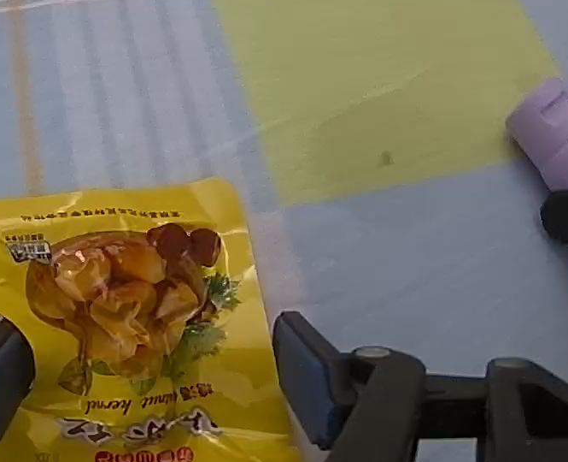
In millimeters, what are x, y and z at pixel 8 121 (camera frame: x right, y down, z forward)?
(-89, -35, 191)

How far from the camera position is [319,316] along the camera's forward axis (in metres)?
0.192

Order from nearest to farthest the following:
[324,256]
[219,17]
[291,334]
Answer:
[291,334] → [324,256] → [219,17]

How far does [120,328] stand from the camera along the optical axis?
13.0cm

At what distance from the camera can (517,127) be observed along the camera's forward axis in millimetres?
217

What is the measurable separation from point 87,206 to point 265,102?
9.7 cm

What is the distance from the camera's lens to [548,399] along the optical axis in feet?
0.296

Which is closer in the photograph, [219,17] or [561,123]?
[561,123]

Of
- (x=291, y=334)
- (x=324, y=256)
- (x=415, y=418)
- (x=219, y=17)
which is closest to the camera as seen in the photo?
(x=415, y=418)

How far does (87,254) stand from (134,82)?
9.5cm

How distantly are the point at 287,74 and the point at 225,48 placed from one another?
0.024m

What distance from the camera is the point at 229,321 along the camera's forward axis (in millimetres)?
140

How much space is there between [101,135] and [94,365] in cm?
9.4

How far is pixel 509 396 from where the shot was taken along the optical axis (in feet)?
0.292

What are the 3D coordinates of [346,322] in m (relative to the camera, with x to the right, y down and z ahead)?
(0.020, 0.028, 0.193)

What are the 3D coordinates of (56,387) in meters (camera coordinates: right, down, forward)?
(-0.046, 0.034, 0.124)

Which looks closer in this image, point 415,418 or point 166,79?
point 415,418

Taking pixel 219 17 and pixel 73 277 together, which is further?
pixel 219 17

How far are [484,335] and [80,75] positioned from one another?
16.2 cm

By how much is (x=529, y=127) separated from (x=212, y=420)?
14.9cm

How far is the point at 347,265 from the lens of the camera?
0.200 meters

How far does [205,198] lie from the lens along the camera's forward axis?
15.0cm

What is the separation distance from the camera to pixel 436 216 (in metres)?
0.215
